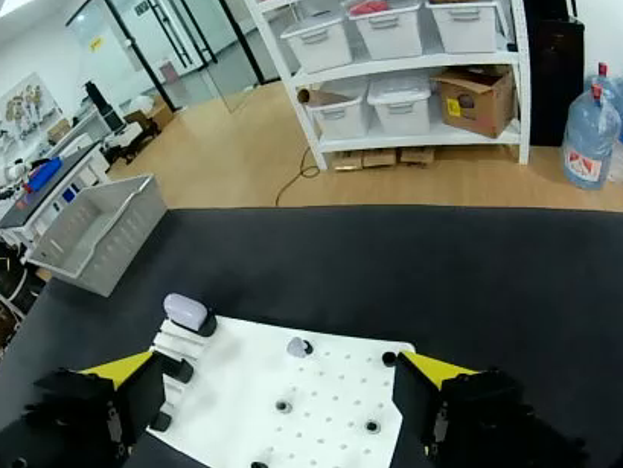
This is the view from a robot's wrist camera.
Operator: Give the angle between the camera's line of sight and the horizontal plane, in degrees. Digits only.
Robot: 42
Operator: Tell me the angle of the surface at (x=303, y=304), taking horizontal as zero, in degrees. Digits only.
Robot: 0
